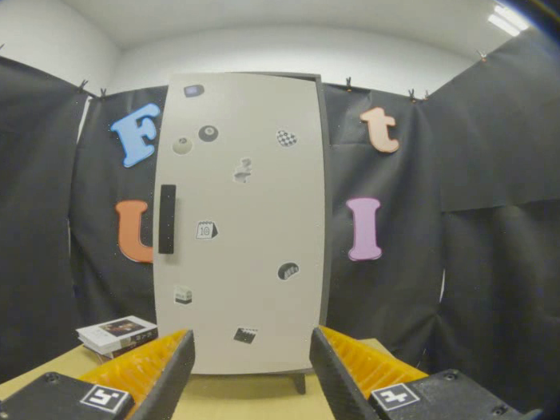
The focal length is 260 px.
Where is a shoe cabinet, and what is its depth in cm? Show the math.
Pixel: (241, 227)
Opposite edges: (153, 224), (325, 225)
Size in the image = sqrt((325 - 153)**2 + (225 - 224)**2) = 172 px
Physical size ~ 34.0 cm
Depth = focal length * physical size / size in the image = 260 * 34.0 / 172 = 51.4 cm
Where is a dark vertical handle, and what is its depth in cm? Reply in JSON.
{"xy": [166, 219], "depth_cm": 48.6}
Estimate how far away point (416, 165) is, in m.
0.966
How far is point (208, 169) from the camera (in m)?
0.499
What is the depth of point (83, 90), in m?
1.003
